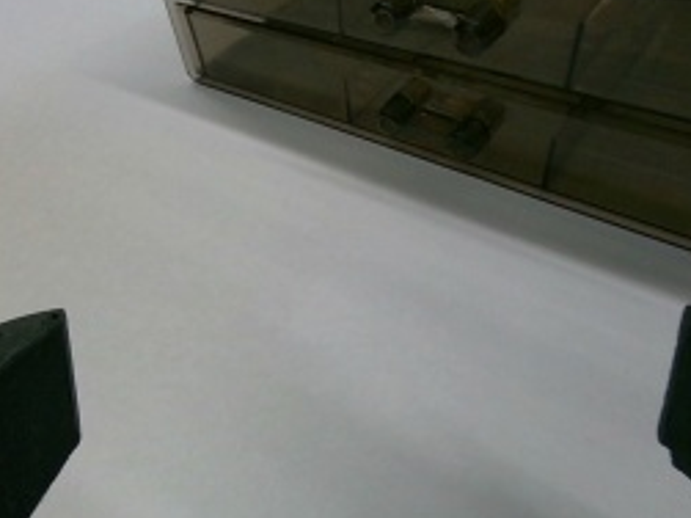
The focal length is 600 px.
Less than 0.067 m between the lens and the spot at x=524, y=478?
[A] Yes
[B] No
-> B
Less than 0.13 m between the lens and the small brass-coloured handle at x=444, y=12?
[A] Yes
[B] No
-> B
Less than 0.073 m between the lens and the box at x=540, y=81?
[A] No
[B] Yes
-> A
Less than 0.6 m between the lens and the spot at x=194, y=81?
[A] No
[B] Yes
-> B
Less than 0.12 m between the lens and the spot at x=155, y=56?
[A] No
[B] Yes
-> A
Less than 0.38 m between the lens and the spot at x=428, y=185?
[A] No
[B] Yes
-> B
